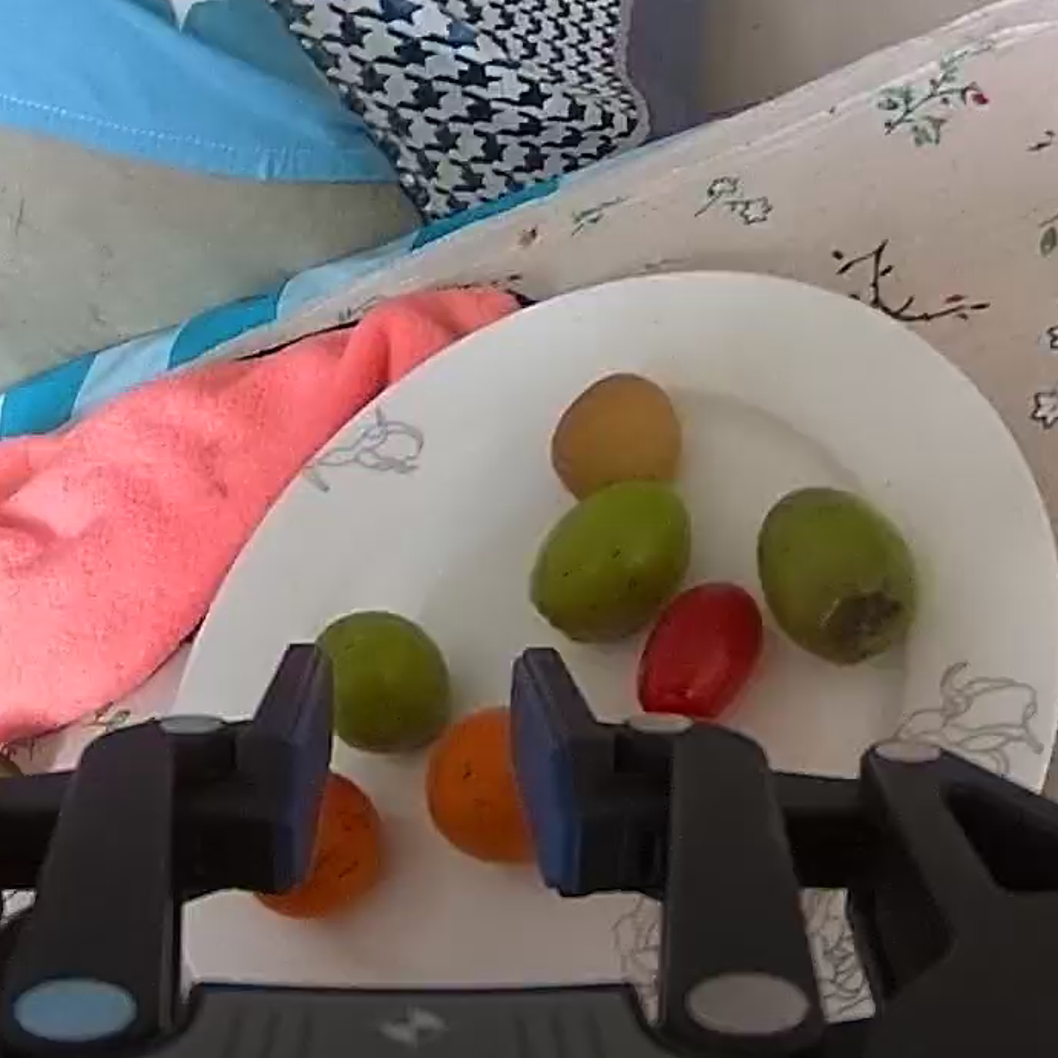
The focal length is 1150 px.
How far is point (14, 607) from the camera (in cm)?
33.5
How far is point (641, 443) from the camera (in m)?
0.237
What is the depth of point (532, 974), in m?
0.198
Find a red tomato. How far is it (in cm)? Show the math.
Position in the image: (703, 649)
Edges: (644, 644), (760, 656)
Size in pixels = sqrt((760 - 644)^2 + (656 - 644)^2) = 117 px
Physical size: about 2.2 cm
Distance from the camera = focal length * physical size / size in pixels = 1150 * 2.2 / 117 = 21.6 cm
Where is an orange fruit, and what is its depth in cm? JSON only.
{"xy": [480, 787], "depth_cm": 20.4}
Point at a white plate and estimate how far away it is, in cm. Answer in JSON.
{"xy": [963, 434], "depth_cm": 20.4}
